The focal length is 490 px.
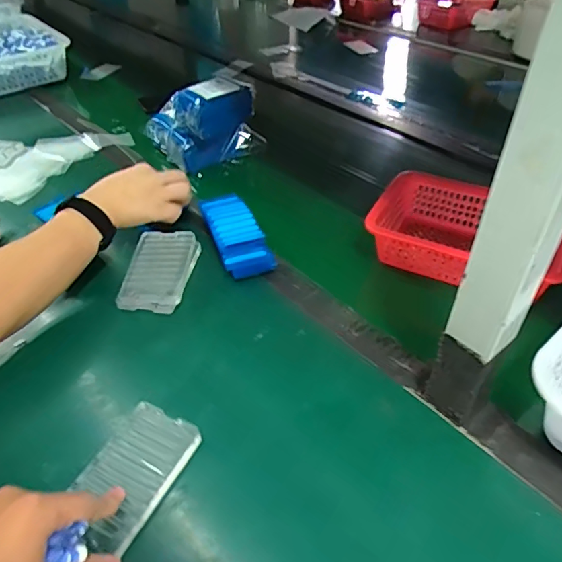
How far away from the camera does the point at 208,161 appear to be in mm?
823

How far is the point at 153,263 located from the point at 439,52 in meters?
1.259

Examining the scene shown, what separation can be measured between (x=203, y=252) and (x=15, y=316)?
241mm

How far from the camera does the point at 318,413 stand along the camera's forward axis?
1.487 ft

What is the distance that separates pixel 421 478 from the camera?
402mm

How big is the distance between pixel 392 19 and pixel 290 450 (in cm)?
152.7

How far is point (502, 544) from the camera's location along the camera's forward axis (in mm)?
361

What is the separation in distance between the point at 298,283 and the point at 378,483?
0.262 metres

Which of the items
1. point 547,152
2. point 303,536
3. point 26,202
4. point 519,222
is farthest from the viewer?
point 26,202

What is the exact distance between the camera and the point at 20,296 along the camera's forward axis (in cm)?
46.7

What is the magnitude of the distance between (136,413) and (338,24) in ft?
4.724

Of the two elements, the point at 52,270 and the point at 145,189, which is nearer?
the point at 52,270

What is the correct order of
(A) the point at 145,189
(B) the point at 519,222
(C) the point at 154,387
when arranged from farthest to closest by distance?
(A) the point at 145,189
(C) the point at 154,387
(B) the point at 519,222

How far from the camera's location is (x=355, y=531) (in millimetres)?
377

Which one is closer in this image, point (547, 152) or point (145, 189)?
point (547, 152)

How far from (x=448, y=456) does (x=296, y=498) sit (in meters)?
0.134

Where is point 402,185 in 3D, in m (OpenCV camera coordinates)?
(0.165, -0.130, 0.668)

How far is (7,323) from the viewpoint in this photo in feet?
1.550

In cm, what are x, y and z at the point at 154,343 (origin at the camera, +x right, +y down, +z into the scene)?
(-13.5, 6.8, 52.5)

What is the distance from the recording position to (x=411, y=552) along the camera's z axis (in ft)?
1.195

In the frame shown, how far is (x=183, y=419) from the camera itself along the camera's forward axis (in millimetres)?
452

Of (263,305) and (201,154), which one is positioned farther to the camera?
(201,154)

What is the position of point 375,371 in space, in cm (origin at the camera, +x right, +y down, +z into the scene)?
(9.4, 9.0, 48.8)
